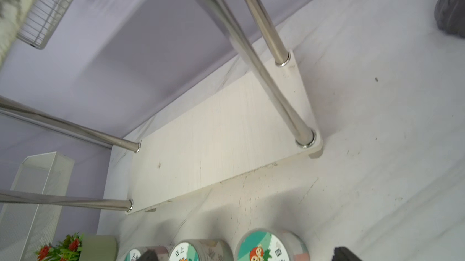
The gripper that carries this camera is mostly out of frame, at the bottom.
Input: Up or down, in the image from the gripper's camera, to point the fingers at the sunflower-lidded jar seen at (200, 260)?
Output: Move down in the image.
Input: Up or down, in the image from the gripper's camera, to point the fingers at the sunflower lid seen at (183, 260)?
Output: Move down in the image.
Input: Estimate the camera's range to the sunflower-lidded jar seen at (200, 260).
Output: It's about 29cm away.
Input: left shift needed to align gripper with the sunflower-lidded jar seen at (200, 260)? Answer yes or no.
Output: Yes.
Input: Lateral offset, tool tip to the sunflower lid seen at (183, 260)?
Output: 10cm to the left.
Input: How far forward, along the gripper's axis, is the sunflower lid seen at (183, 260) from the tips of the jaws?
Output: 14cm in the pointing direction.
